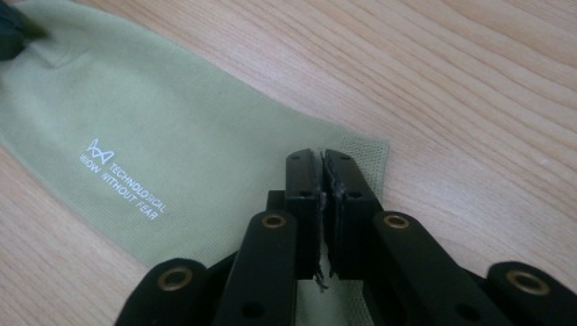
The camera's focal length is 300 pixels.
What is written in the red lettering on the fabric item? The lettering is white, not red.
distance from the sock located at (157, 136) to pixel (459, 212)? 12.3 centimeters
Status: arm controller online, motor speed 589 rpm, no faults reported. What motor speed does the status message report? 589 rpm.
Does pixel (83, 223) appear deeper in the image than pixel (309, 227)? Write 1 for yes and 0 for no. 1
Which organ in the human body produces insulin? The pancreas.
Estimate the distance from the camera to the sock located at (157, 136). 12.1 centimeters
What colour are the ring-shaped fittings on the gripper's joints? Brass or bronze.
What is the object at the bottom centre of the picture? A robotic gripper.
